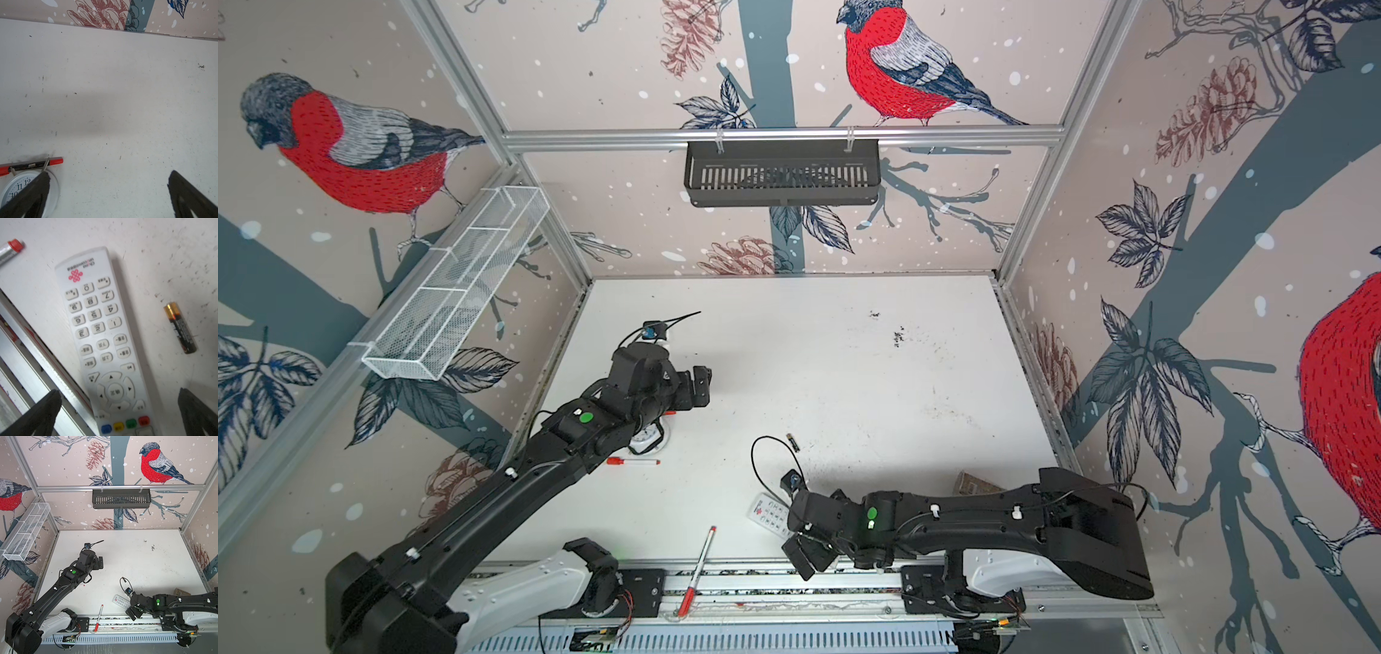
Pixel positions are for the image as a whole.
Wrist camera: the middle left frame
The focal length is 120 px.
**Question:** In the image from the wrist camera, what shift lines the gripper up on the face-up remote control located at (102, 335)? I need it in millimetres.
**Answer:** 13 to the left, 35 up

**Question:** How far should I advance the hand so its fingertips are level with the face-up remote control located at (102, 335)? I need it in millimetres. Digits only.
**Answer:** 26

